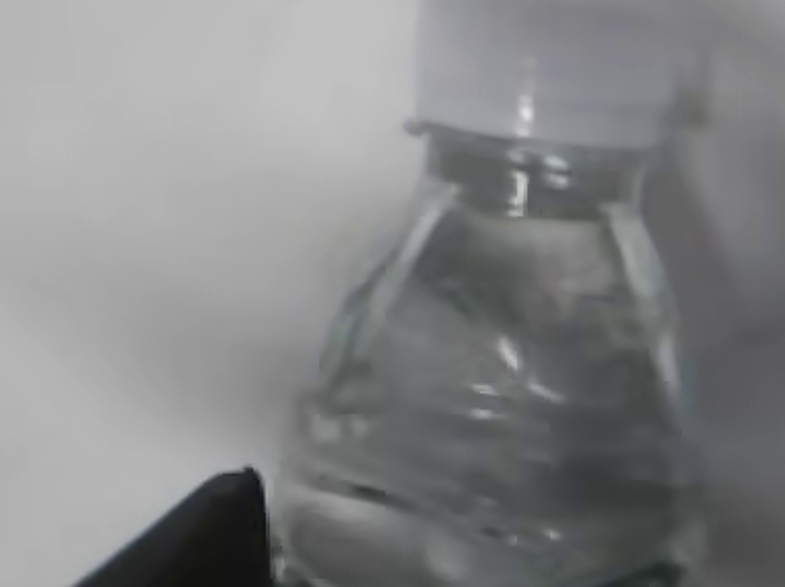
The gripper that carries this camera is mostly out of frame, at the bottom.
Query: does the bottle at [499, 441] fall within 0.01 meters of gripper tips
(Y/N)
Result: N.
